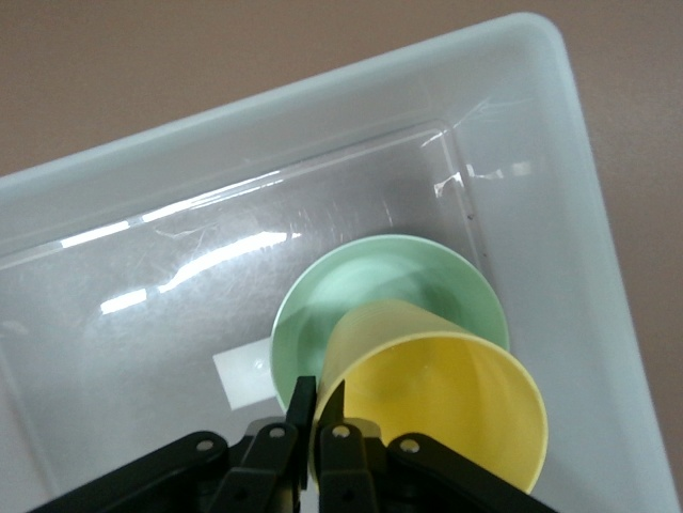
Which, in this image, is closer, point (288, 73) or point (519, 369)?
point (519, 369)

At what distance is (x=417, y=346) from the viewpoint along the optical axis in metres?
0.210

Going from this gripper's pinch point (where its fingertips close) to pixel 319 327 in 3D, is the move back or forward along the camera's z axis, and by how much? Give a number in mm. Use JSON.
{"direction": "forward", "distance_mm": 78}

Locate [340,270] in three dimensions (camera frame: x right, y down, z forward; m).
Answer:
(-0.002, 0.005, 0.227)

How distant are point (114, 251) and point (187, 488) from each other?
0.176 metres

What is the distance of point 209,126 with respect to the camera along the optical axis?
0.145 meters

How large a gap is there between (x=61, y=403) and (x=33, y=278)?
0.076 m

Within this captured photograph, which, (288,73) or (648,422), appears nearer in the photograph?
(648,422)

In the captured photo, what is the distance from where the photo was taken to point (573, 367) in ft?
0.650

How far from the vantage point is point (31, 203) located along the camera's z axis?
0.544ft

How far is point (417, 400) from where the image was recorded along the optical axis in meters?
0.205

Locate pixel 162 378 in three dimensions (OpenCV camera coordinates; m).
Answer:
(-0.109, 0.071, 0.247)

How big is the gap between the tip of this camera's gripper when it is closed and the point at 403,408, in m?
0.060

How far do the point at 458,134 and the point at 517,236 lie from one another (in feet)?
0.229

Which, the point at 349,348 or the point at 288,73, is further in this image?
the point at 288,73

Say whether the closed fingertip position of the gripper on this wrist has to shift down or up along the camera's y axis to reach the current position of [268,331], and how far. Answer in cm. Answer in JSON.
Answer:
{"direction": "up", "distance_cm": 2.0}

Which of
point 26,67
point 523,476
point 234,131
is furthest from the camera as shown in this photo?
point 26,67

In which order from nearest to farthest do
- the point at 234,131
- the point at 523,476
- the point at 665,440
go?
the point at 523,476 < the point at 234,131 < the point at 665,440

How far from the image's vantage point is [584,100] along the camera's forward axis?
24.7 centimetres

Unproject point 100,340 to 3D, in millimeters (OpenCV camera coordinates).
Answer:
(-144, 47, 243)

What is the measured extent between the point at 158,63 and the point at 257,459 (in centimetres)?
22.4

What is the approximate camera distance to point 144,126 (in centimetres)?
23.6

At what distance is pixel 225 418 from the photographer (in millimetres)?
251

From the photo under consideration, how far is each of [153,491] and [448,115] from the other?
8.56 inches

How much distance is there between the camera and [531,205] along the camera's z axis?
0.188m

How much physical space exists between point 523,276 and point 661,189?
0.118m

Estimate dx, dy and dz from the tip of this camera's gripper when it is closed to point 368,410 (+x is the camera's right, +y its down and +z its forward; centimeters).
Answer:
(2.3, 1.5, 4.8)
